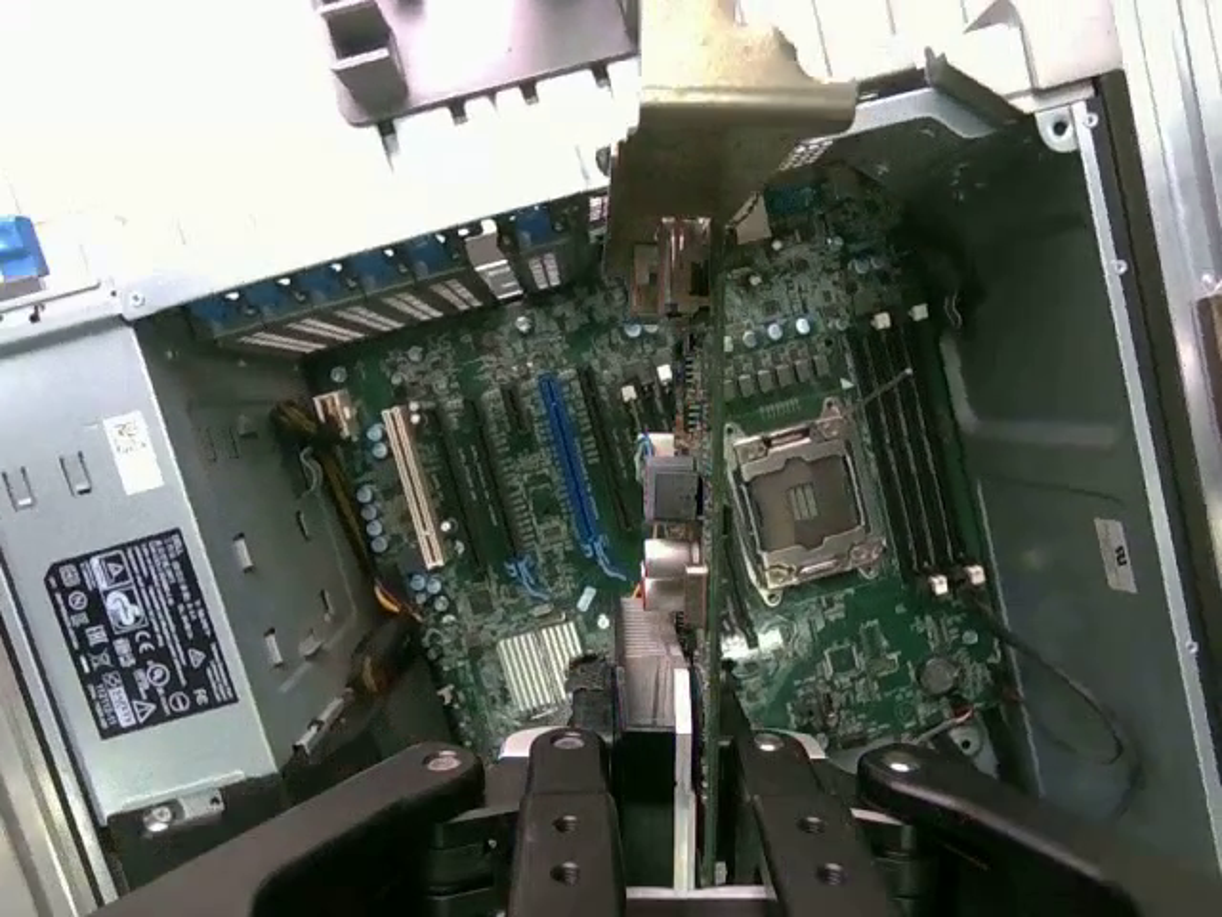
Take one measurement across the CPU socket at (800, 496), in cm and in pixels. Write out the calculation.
Physical size ≈ 8.3 cm
Opposite edges: (781, 428), (822, 575)
Apparent size = √((822 − 781)² + (575 − 428)²) = 153 px
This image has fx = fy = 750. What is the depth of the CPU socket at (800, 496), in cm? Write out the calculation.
Distance from the camera = focal length × physical size / apparent size = 750 × 8.3 / 153 = 40.7 cm
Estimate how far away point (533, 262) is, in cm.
31.5
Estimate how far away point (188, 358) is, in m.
0.280
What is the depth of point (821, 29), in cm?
40.6
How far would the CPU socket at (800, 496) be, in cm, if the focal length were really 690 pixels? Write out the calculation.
Distance from the camera = focal length × physical size / apparent size = 690 × 8.3 / 153 = 37.4 cm
